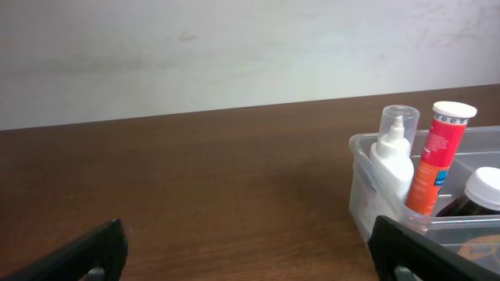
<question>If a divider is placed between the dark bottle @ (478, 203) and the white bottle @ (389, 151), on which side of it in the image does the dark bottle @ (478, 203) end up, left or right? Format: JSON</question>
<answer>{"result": "right"}</answer>
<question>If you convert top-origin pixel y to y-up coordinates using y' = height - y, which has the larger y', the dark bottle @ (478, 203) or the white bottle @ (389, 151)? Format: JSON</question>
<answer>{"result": "the white bottle"}</answer>
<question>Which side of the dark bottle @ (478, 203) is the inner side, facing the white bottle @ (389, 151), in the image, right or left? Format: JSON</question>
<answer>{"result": "left"}</answer>
